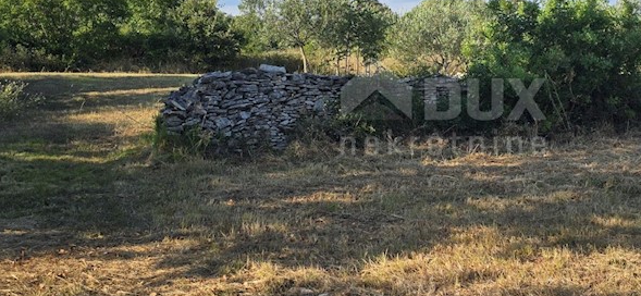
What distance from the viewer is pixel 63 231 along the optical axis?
20.2ft

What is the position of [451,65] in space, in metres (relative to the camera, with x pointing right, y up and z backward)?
(4.29, 2.70, -20.89)

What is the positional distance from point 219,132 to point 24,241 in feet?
13.8

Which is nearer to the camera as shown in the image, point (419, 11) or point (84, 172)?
point (84, 172)

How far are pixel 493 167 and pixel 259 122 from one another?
3.61 meters

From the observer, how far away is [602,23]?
11139mm

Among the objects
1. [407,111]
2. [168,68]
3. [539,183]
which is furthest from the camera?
[168,68]

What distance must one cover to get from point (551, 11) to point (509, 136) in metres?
2.49

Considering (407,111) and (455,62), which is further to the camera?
(455,62)

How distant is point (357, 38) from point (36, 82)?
10.0 meters

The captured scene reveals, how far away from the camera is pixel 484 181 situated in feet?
24.9

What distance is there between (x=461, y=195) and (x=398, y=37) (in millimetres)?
17047

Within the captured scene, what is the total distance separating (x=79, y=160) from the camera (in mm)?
9557

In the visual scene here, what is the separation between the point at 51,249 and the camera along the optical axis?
558cm

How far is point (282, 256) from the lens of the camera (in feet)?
16.7

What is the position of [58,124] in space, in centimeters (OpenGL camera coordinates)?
(-466, 47, -1299)

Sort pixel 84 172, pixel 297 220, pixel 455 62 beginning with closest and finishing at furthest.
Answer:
pixel 297 220, pixel 84 172, pixel 455 62

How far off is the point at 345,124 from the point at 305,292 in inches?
247

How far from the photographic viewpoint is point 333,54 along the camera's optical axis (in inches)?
936

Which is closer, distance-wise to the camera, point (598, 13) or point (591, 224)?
point (591, 224)

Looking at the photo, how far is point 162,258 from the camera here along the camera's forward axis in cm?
524

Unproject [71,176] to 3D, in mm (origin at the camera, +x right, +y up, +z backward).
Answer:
(-2878, -317, -8465)

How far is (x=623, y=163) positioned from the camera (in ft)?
27.3
